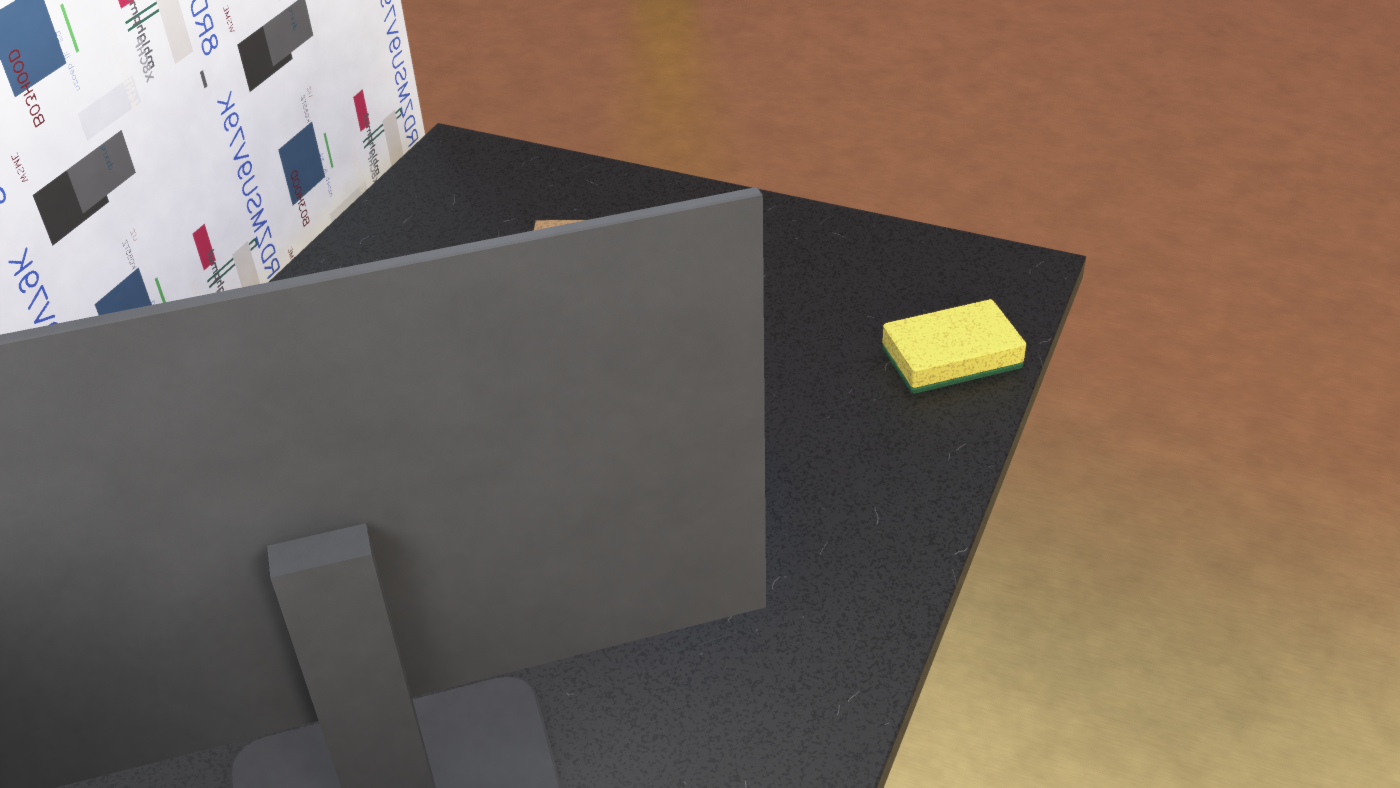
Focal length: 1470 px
Query: quick check: the sponge located at (953,346) or the spot at pixel (1003,583) closer to cam?
Result: the sponge located at (953,346)
Query: quick check: the spot at pixel (773,522) or the spot at pixel (690,610) closer to cam?
Result: the spot at pixel (690,610)
Query: quick check: the spot at pixel (1055,499) or the spot at pixel (443,774) closer to cam?
Result: the spot at pixel (443,774)
Query: quick check: the spot at pixel (919,650) or the spot at pixel (341,504) closer to cam?
Result: the spot at pixel (341,504)
Query: How far does the sponge located at (953,346) sit from the spot at pixel (773,522)? Roughly is fine.
Result: 25 centimeters
Query: Distance, the spot at pixel (1003,583) to the spot at pixel (919,650)? Roughly is fine.
Result: 93 centimeters
Query: Length of the straight line joining the spot at pixel (1055,499) and the spot at pixel (690,610)? Roughly is fine.
Result: 126 centimeters
